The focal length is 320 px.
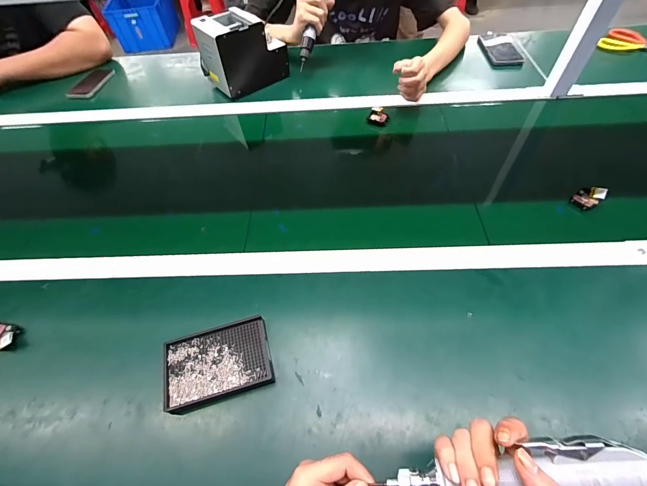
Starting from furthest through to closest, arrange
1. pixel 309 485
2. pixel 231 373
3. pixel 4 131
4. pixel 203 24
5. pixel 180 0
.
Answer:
pixel 180 0 → pixel 4 131 → pixel 203 24 → pixel 231 373 → pixel 309 485

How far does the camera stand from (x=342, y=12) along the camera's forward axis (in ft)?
3.19

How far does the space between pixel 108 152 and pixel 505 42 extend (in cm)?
129.9

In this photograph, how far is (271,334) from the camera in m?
0.46

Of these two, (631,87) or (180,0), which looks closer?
(631,87)

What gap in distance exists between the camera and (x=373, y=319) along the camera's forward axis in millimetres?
465

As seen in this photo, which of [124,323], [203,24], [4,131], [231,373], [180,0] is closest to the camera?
[231,373]

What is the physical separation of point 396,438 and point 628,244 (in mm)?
469

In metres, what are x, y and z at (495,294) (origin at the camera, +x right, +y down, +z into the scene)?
(0.254, 0.075, 0.476)

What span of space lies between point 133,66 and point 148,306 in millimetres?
800

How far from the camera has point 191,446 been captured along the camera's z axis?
0.39 meters

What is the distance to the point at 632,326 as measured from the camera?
0.45 m

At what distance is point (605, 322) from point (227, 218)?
1.981 ft

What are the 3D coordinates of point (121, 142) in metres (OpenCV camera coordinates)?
(-0.730, -0.361, 1.163)

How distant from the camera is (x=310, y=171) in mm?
1025

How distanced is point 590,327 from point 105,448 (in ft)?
2.15

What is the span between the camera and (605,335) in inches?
17.43

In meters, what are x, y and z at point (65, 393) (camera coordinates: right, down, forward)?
(-0.342, 0.200, 0.427)

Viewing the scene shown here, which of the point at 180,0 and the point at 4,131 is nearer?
the point at 4,131

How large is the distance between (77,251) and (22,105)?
2.060 ft

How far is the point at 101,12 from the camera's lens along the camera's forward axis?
2111 millimetres

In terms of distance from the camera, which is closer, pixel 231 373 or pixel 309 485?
pixel 309 485

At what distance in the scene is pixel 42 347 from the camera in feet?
1.53
